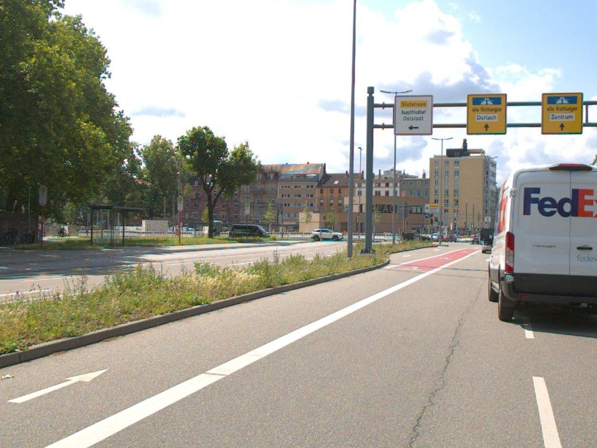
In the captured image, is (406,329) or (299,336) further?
(406,329)

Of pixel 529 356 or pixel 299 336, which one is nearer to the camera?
pixel 529 356

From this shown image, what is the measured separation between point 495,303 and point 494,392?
858 cm

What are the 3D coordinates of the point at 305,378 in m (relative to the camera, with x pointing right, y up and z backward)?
(0.07, -1.43, -7.18)

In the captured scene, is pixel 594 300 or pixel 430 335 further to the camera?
pixel 594 300

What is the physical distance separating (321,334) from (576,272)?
4.28 m

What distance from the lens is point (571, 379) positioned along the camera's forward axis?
24.8ft

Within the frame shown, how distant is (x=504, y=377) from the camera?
24.8 feet

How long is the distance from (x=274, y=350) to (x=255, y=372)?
4.54 ft

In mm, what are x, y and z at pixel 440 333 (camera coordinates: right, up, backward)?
(2033, -1493, -10592)

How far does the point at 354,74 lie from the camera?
29.4 meters

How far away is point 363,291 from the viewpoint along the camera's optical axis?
55.1 feet

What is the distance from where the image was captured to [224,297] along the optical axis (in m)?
13.3

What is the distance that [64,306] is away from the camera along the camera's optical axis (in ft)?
33.3

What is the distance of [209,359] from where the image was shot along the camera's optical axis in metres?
8.06

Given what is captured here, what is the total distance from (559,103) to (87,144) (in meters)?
28.8

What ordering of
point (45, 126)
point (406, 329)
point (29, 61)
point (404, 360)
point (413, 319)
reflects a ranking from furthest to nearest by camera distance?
point (45, 126) > point (29, 61) > point (413, 319) > point (406, 329) > point (404, 360)

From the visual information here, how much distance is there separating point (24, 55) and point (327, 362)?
1107 inches

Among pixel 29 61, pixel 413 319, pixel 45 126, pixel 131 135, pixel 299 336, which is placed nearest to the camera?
pixel 299 336

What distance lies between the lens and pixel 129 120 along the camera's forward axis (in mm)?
67370

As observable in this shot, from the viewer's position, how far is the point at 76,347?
830 cm

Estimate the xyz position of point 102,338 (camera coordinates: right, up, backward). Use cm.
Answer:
(-234, -130, -892)

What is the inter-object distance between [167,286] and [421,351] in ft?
18.1
